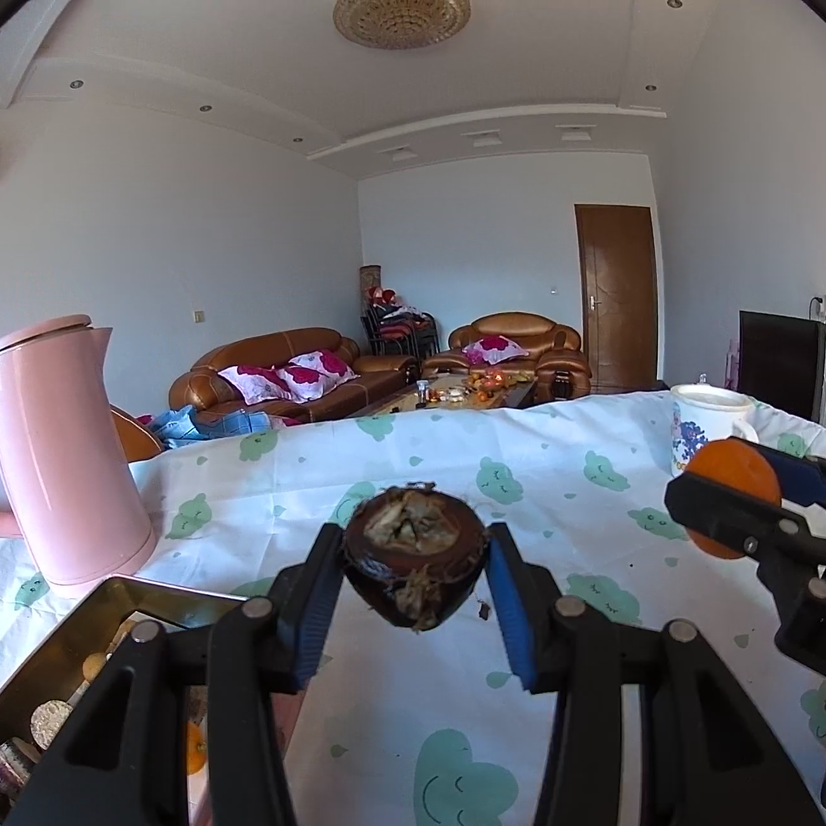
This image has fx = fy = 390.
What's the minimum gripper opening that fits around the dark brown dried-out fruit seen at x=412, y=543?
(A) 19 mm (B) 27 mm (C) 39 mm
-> (C) 39 mm
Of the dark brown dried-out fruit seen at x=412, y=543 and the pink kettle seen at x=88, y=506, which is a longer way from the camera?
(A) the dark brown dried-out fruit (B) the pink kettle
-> (B) the pink kettle
